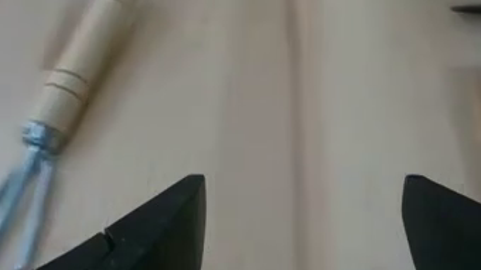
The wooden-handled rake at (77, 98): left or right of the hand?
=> left
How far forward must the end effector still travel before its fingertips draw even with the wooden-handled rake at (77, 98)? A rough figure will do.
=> approx. 8 cm
